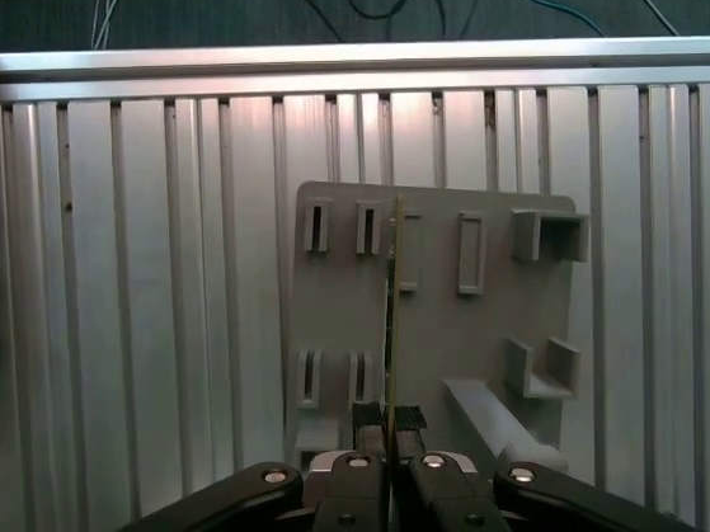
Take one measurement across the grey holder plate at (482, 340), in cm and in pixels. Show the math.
Physical span ≈ 20.6 cm
Edges: (289, 322), (564, 337)
Span in pixels = √((564 − 289)² + (337 − 322)²) = 275 px
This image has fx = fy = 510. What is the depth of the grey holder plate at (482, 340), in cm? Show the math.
Depth = focal length × physical span ÷ span in pixels = 510 × 20.6 ÷ 275 = 38.2 cm
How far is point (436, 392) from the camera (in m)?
0.374
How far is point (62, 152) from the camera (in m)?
0.374
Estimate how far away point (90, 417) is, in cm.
37.2
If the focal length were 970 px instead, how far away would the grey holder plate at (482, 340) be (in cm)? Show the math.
Depth = focal length × physical span ÷ span in pixels = 970 × 20.6 ÷ 275 = 72.7 cm
